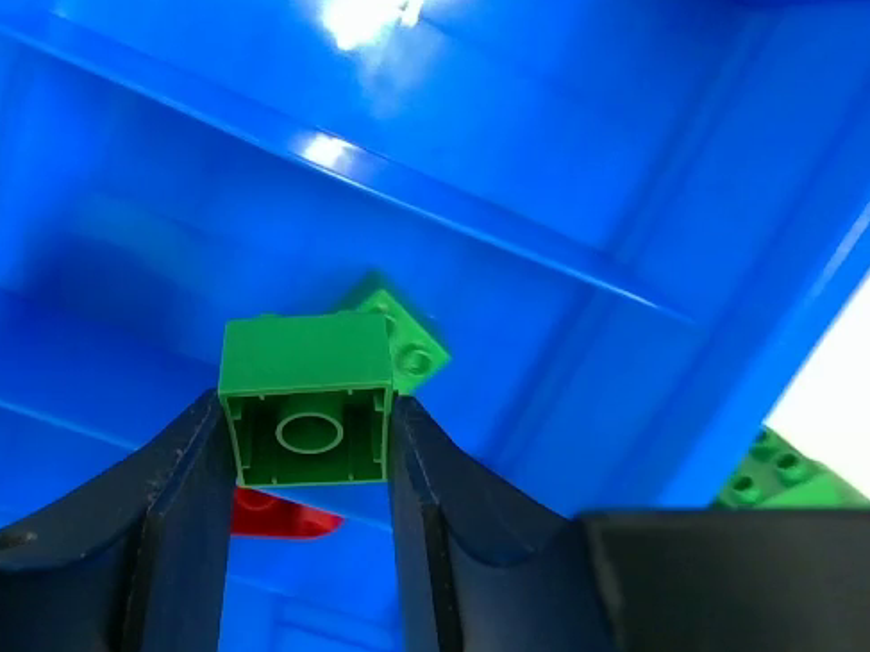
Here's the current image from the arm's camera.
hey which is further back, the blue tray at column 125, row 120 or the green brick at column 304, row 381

the blue tray

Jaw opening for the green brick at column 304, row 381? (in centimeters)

3 centimeters

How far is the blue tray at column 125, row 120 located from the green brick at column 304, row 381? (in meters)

0.11 meters

